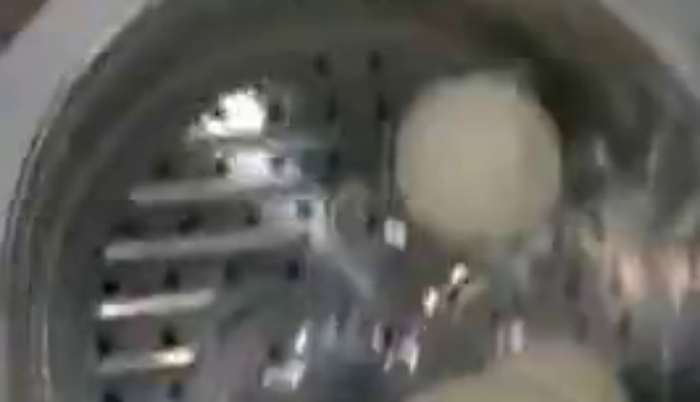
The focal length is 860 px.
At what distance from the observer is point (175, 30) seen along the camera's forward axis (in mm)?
336

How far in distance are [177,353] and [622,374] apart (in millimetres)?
201

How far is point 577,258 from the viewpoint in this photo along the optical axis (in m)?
0.406

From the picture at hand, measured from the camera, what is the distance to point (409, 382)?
0.373 metres

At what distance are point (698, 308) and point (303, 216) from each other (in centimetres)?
18.1

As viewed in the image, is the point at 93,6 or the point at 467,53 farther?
the point at 93,6

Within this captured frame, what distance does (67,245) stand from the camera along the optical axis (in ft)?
1.149

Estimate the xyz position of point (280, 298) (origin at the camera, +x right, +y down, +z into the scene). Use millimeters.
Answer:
(-29, 42, 372)

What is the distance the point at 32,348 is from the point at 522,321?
0.680 feet

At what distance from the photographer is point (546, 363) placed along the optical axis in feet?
1.184

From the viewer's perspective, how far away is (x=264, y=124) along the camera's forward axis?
0.392m

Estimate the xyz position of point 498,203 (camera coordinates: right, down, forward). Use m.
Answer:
(0.064, 0.001, 0.366)

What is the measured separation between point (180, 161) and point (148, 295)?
0.059m

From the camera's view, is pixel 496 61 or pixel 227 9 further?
pixel 496 61

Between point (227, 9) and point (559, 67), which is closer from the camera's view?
point (227, 9)

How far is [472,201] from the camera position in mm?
366

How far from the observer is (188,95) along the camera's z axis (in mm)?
380
